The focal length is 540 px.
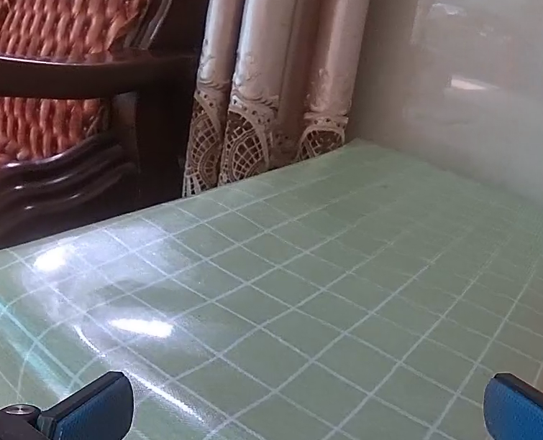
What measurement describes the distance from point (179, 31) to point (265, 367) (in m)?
0.60

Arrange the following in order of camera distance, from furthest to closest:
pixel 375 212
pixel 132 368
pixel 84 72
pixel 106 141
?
pixel 106 141, pixel 84 72, pixel 375 212, pixel 132 368

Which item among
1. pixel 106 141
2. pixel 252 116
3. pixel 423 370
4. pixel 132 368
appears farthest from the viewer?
pixel 106 141

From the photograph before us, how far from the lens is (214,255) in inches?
14.14

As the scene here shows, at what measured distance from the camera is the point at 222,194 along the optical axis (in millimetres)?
444

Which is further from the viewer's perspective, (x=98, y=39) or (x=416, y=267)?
(x=98, y=39)

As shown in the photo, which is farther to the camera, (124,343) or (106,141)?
(106,141)

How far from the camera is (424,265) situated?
1.281 ft

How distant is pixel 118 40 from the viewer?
2.437 ft

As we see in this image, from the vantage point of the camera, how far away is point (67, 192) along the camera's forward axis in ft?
2.28

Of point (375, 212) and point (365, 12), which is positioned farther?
point (365, 12)

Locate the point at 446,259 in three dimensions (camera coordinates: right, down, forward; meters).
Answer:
(0.137, 0.030, 0.407)

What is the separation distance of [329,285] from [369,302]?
0.094 ft

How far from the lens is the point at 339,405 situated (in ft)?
0.80

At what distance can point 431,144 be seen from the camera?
2.220ft

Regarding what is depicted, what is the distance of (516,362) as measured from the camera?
29.0 centimetres

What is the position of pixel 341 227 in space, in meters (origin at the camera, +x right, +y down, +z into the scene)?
(0.056, 0.006, 0.430)

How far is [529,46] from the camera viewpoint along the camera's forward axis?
567mm

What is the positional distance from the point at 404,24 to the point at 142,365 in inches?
22.71

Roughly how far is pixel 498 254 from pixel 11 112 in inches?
34.34

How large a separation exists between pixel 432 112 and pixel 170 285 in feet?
1.56

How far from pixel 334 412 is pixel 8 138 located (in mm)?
898

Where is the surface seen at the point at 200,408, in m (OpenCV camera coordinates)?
(-0.032, 0.083, 0.226)
